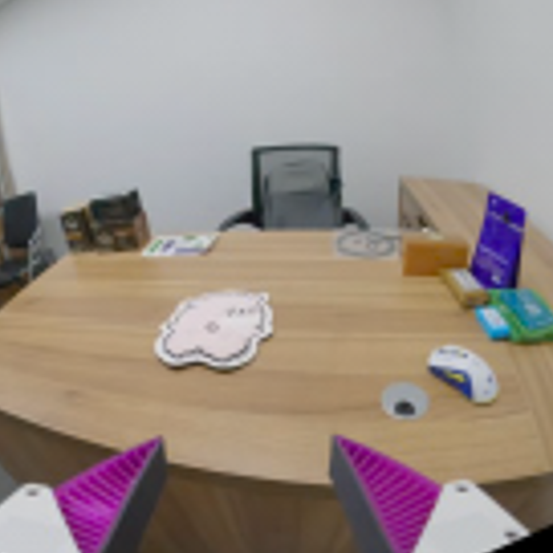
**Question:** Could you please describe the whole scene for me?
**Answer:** The view looks across a broad, light brown desk in a room with plain pale walls, with a dark chair behind it. A pale pink mat with a wavy outline lies on the desk, and several packages and small items are placed towards its sides. Two gripper fingers with magenta ridged surfaces show at the bottom of the view.

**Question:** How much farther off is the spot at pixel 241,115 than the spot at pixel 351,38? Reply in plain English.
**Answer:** That's about 0.30 m.

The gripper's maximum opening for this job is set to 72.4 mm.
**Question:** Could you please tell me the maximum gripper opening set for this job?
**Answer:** The maximum gripper opening is set to 72.4 mm.

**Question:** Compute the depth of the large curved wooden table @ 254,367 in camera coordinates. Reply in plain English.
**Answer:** 0.52 m.

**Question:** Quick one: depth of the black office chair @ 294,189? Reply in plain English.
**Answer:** About 1.52 m from the camera.

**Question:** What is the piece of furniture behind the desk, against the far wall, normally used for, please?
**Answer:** Sitting on

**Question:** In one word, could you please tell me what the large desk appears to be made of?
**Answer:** Wood

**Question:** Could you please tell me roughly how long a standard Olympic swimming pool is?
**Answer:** 50 metres

